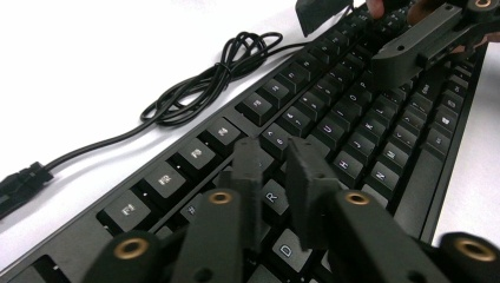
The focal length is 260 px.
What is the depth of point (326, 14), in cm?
17.1
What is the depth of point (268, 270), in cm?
10.0
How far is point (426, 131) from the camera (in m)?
0.17
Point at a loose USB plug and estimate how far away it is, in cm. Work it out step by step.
Pixel: (22, 179)
Opposite edges: (11, 175), (28, 200)
Size in pixels = √((28 − 11)² + (200 − 175)²) = 30 px
Physical size ≈ 1.3 cm
Depth = focal length × physical size / size in pixels = 260 × 1.3 / 30 = 11.3 cm
